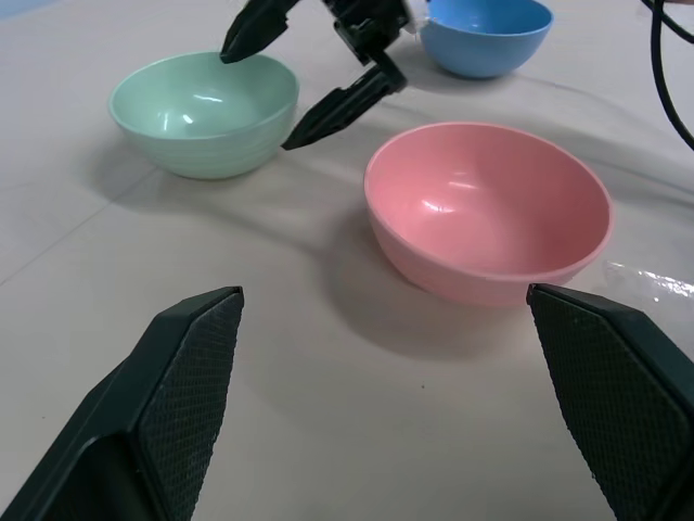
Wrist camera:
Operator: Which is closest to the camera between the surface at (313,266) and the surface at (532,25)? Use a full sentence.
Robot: Between the surface at (313,266) and the surface at (532,25), the one that comes first in depth is the surface at (313,266).
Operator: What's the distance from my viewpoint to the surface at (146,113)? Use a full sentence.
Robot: The estimated depth of the surface at (146,113) from the camera is 32.8 cm.
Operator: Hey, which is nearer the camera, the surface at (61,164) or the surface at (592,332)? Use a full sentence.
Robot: Looking at the surface at (61,164) and the surface at (592,332), the camera sits closer to the surface at (592,332).
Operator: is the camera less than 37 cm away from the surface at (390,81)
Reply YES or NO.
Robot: YES.
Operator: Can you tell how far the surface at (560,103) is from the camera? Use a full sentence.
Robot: The z-distance from the camera to the surface at (560,103) is 38.6 cm.
